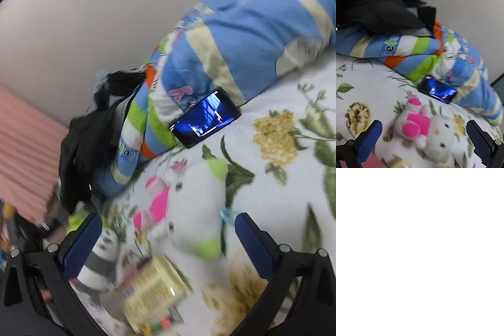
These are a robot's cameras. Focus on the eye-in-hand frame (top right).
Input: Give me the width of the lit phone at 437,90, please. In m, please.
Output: ~0.072 m.
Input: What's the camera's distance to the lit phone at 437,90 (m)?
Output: ~0.395 m.
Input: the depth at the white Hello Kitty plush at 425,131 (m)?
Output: ~0.231 m.
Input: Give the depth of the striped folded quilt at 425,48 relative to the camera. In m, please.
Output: ~0.349 m.
